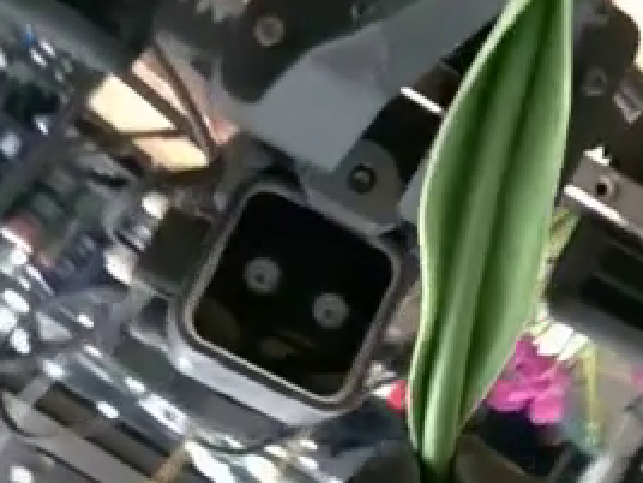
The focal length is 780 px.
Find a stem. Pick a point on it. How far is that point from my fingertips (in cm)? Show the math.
Where the fingertips would meet: at (439, 475), depth ≈ 11.0 cm
Stem: at (495, 164), depth ≈ 10.1 cm
Ahead = object depth - fingertip depth = 10.1 - 11.0 = -0.9 cm
Right of the fingertips ≈ 0.7 cm
Down from the fingertips ≈ -4.2 cm
Distance = √(ahead² + right² + down²) = √((-0.9)² + 0.7² + (-4.2)²) = 4.4 cm
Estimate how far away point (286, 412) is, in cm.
19.2
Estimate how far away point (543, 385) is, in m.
0.384
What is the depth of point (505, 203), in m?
0.103
